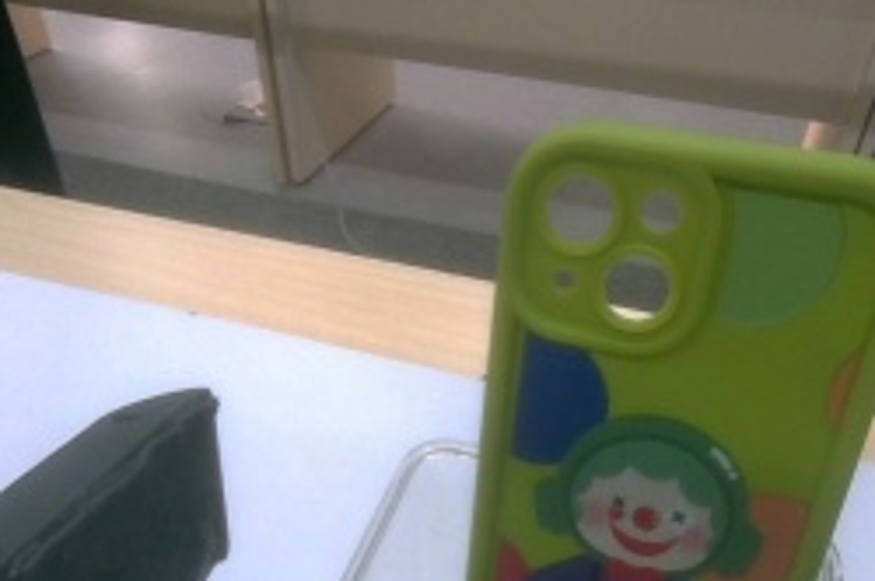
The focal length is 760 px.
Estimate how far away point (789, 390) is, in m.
0.146
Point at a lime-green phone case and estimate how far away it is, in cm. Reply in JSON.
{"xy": [694, 474], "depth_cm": 15.8}
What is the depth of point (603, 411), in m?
0.158
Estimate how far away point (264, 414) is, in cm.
29.7
